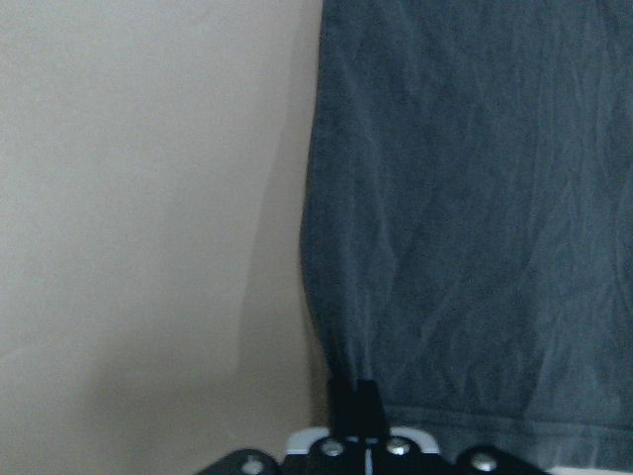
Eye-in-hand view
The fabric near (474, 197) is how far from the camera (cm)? 22.2 centimetres
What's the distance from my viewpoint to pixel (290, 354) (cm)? 16.6 centimetres
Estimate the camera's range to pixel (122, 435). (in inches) 5.4 inches
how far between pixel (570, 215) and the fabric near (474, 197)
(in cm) 7.2 centimetres
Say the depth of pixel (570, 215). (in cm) 25.5 centimetres
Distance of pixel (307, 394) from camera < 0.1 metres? no
